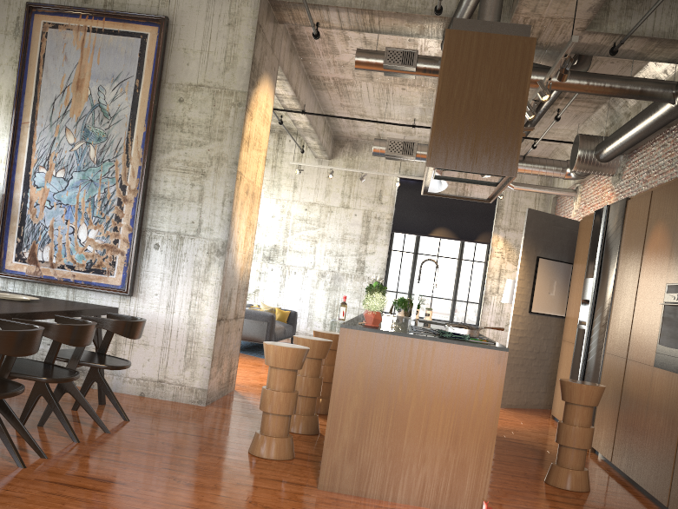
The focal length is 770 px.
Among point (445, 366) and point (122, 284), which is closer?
point (445, 366)

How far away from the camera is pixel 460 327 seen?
6.13 m

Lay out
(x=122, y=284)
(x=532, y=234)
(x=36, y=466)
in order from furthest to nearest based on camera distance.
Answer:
(x=532, y=234) > (x=122, y=284) > (x=36, y=466)

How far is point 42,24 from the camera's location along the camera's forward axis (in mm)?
8752

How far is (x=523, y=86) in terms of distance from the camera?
5778 mm

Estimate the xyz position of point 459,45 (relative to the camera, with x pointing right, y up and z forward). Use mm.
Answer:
(888, 1537, 5834)

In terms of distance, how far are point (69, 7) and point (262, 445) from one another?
17.8 feet

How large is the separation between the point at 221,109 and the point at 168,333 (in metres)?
2.56

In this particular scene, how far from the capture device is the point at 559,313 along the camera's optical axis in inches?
496

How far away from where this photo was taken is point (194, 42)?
8.65 meters

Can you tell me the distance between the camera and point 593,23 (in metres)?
8.66

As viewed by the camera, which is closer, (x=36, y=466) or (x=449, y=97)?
(x=36, y=466)

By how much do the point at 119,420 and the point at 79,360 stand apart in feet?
2.94

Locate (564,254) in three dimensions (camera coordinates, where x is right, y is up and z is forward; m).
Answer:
(3.65, 0.00, 12.63)

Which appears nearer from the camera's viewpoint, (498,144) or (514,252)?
(498,144)

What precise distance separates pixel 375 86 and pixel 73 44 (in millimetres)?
6847

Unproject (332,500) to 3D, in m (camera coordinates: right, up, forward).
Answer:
(-0.04, -1.77, 5.45)

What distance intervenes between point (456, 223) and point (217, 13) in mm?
11726

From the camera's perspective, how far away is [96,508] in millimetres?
4537

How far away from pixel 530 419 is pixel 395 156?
249 inches

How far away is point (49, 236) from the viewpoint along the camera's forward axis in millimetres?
8619

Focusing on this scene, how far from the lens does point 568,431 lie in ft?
22.8

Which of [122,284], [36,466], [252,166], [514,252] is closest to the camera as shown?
[36,466]
